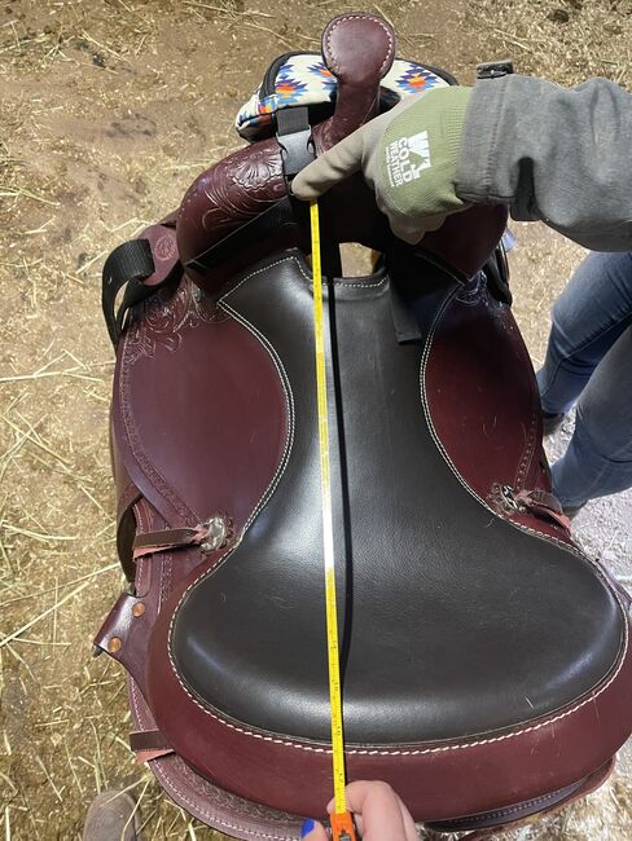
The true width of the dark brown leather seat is 10.3 in.
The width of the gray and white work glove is 3.6 in.
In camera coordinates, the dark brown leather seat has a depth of 31.0 in.
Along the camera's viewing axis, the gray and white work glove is 29.0 in out.
